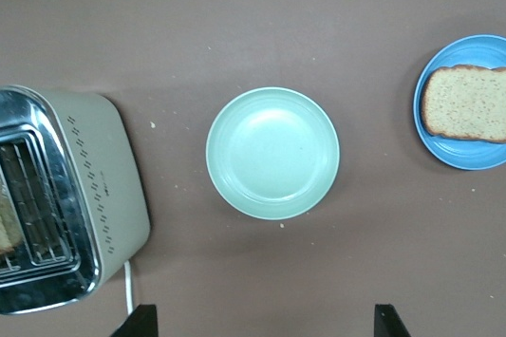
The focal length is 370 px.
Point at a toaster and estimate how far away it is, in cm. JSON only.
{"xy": [61, 168], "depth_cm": 38.7}
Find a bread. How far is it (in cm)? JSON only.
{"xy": [468, 98], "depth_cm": 54.3}
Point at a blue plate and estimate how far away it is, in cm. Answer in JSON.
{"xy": [489, 50], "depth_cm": 55.0}
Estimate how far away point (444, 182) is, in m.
0.588
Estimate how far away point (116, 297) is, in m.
0.605
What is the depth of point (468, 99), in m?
0.543
